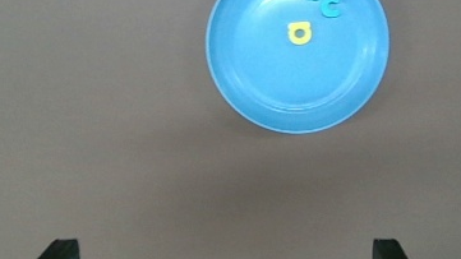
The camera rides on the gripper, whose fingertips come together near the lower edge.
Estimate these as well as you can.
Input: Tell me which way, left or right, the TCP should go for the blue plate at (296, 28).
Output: right
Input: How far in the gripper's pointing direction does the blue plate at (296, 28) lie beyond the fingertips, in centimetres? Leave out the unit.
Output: 39.5
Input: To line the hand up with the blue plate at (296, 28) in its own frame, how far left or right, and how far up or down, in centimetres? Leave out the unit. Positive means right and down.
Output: (5.1, -6.6)
